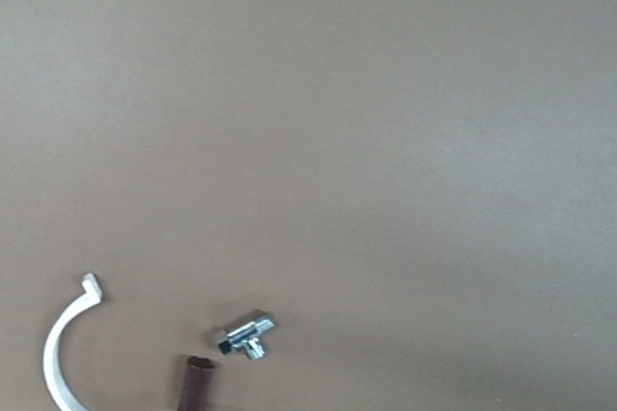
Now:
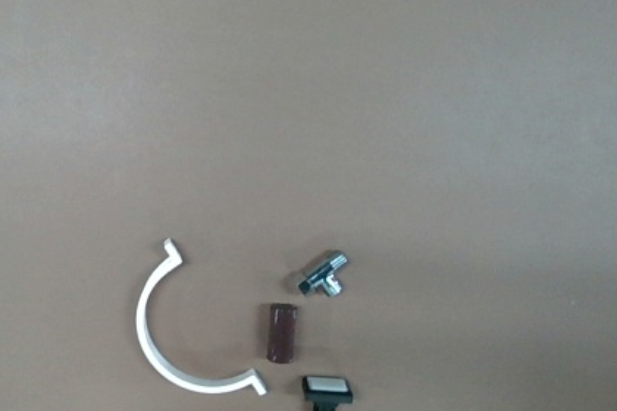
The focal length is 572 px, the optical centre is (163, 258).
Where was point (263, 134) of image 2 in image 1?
[205, 178]
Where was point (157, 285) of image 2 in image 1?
[73, 320]
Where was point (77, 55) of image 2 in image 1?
[16, 61]
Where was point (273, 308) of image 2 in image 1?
[190, 363]
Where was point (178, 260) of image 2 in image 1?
[98, 297]
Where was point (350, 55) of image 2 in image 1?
[309, 109]
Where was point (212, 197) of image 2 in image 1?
[142, 236]
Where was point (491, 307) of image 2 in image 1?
[415, 393]
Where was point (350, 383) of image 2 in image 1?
out of view
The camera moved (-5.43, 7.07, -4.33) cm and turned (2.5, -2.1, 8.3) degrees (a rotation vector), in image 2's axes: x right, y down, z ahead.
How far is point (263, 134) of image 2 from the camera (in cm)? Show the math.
Same point in image 1: (205, 178)
Lens distortion: small
With the camera's turn undone = (205, 178) rotated by (-2.5, 2.1, -8.3) degrees = (216, 196)
Parallax in y = 196 - 134 = 62 px
Pixels from centre = 196 - 258 = -62 px
Depth = (focal length * move down - pixels from centre * move ahead) / parallax = (572 * 7.07 - (-62) * (-4.33)) / 62 = (4044.04 - 268.46) / 62 = 3775.58 / 62 = 60.9 cm
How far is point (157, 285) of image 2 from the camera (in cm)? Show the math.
Same point in image 1: (73, 320)
Lens distortion: small
With the camera's turn undone = (73, 320) rotated by (-2.5, 2.1, -8.3) degrees = (106, 356)
Parallax in y = 356 - 285 = 71 px
Pixels from centre = 356 - 258 = 98 px
Depth = (focal length * move down - pixels from centre * move ahead) / parallax = (572 * 7.07 - 98 * (-4.33)) / 71 = (4044.04 - (-424.34)) / 71 = 4468.38 / 71 = 62.9 cm
